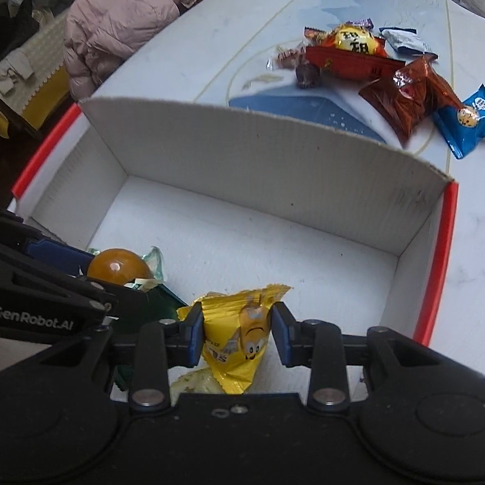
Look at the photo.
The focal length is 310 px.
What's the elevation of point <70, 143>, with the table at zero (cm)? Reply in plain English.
Point <70, 143> is 9.2 centimeters above the table.

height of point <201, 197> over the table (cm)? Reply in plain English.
Relative to the table, the height of point <201, 197> is 0.0 centimeters.

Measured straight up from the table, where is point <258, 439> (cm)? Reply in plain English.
Measured up from the table, point <258, 439> is at 17.5 centimeters.

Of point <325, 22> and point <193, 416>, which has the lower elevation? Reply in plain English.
Of point <325, 22> and point <193, 416>, point <325, 22> is lower.

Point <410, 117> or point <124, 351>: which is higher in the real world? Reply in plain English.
The one that's higher is point <124, 351>.

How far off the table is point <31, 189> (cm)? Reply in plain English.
Point <31, 189> is 9.8 centimeters above the table.

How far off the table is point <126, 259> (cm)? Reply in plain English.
Measured up from the table, point <126, 259> is at 7.0 centimeters.

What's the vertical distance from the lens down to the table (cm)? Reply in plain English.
The lens's height over the table is 23.1 centimeters.

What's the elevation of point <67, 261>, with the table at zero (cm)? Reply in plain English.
Point <67, 261> is 8.3 centimeters above the table.

